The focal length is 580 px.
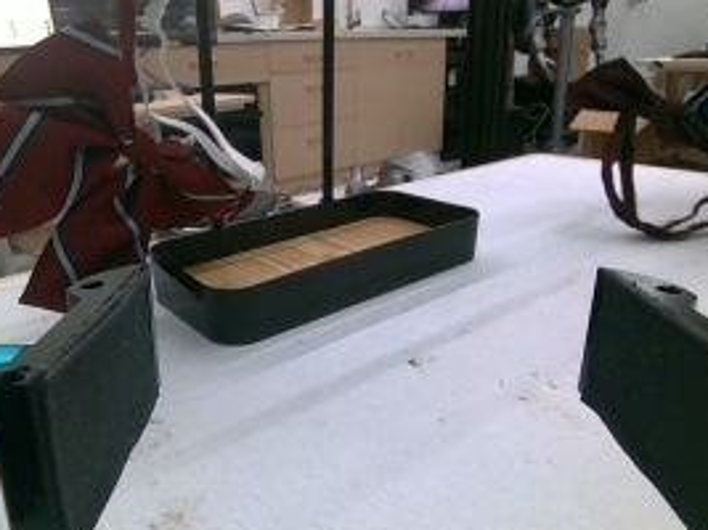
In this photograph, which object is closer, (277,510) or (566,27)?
(277,510)

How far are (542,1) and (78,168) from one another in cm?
384.3

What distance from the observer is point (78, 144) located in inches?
9.93

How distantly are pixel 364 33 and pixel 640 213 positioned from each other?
3064mm

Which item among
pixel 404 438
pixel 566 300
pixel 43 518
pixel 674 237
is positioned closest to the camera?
pixel 43 518

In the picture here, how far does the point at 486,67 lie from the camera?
1.665 m

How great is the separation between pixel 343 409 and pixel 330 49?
0.820 feet

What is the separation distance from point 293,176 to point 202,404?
3060 mm

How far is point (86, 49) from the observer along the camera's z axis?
23.1 centimetres

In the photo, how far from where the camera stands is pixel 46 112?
23.9 centimetres

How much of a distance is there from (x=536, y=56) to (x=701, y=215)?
3461 mm

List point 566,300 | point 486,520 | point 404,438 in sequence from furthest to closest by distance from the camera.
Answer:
point 566,300
point 404,438
point 486,520

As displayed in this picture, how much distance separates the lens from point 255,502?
0.184 meters

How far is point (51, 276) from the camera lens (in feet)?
0.903

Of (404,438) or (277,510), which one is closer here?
(277,510)

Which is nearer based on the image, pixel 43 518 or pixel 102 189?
pixel 43 518

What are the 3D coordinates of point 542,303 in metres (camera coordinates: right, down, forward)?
(0.103, 0.021, 0.324)

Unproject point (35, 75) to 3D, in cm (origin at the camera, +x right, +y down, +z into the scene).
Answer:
(-13.4, -8.0, 23.4)

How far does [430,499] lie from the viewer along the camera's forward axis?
0.186 meters

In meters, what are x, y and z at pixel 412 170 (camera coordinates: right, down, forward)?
(0.266, -0.438, 2.721)

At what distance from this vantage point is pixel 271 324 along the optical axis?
0.943 feet

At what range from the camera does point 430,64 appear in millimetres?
3636

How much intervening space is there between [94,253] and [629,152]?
0.377 meters
